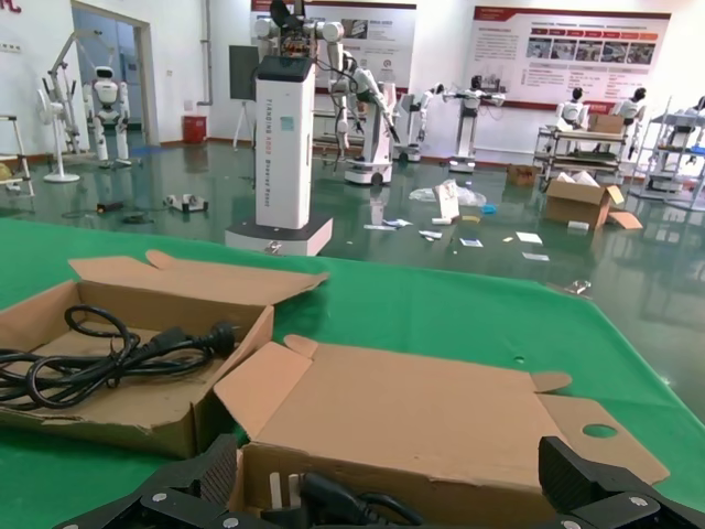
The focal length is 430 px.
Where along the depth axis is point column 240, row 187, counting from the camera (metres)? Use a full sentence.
The z-distance from the camera to point column 240, row 187 is 4.82 meters.
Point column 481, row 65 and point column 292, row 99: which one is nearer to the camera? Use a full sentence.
Comparing point column 481, row 65 and point column 292, row 99, the smaller distance from the camera belongs to point column 292, row 99.
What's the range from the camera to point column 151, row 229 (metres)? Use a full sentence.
From the viewpoint of this photo, point column 151, row 229 is 3.34 meters away.
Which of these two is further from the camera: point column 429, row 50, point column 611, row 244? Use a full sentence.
Of the pair point column 429, row 50 and point column 611, row 244, the one farther out is point column 429, row 50.
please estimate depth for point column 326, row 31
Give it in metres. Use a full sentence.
Measured from the camera, point column 326, row 31 is 2.65 meters away.
